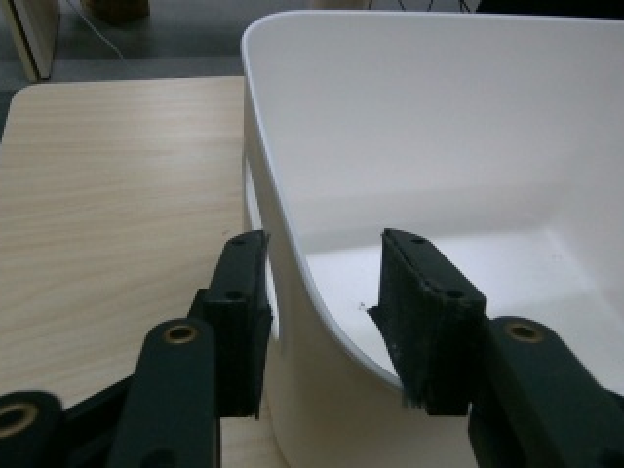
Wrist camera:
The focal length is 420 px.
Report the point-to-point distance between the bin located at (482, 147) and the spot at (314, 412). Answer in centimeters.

about 22cm

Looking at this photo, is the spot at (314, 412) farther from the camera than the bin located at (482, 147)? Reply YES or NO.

NO

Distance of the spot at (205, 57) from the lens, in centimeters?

about 168cm

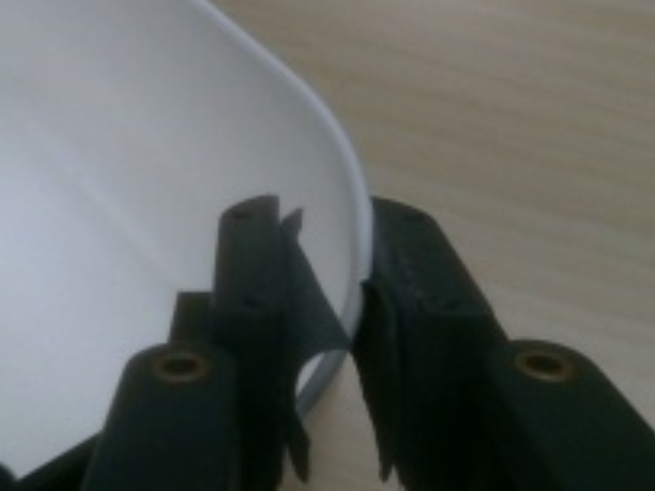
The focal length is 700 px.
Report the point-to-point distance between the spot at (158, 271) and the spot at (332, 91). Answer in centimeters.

about 10cm

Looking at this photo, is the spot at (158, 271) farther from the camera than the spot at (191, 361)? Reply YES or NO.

YES

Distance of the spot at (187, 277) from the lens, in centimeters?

about 24cm

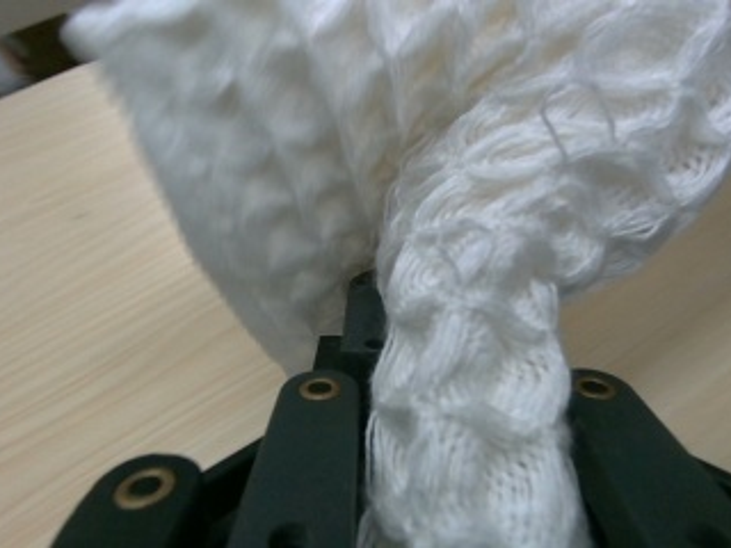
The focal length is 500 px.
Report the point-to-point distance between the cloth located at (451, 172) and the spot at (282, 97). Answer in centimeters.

about 3cm

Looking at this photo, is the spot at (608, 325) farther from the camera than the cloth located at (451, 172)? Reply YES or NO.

YES

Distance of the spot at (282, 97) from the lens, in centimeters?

about 8cm

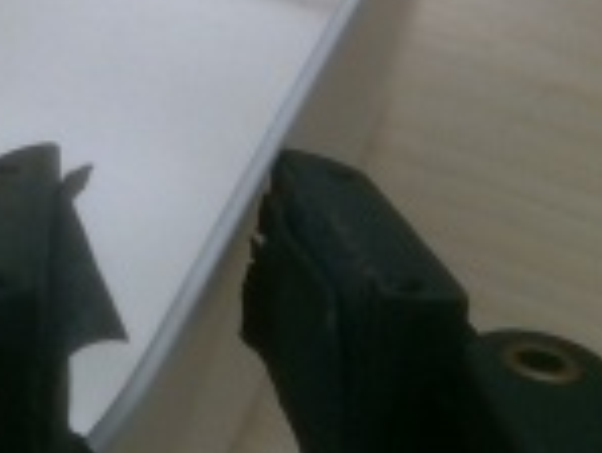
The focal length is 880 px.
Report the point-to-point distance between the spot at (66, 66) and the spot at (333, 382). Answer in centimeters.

about 23cm

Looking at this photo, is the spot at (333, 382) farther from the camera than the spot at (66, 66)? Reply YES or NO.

NO

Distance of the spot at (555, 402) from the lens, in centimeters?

about 7cm

